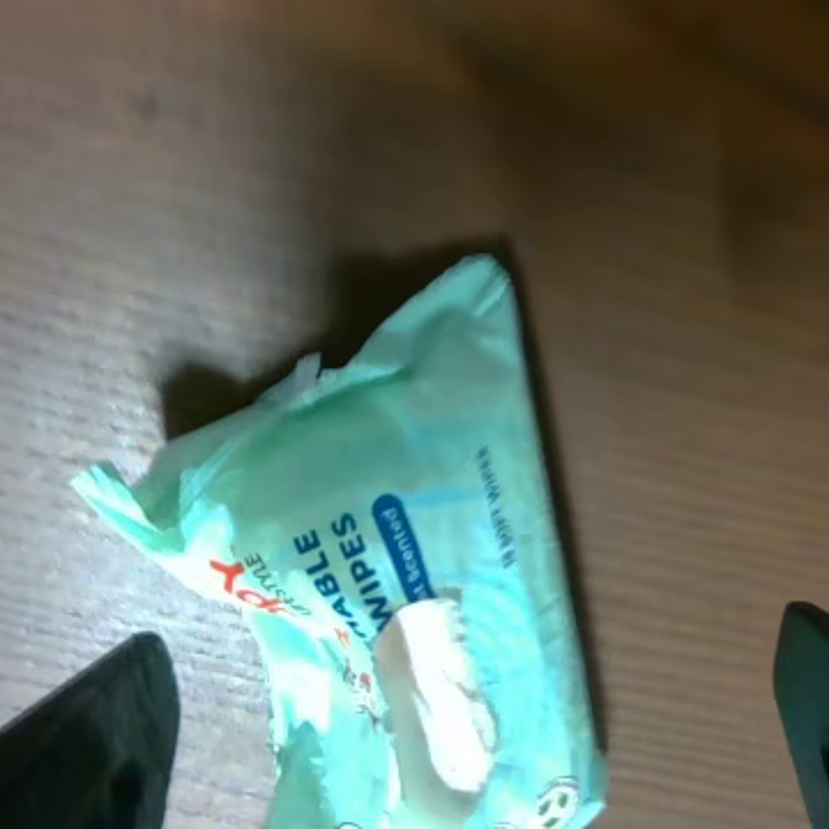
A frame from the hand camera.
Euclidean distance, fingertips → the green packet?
around 3.1 cm
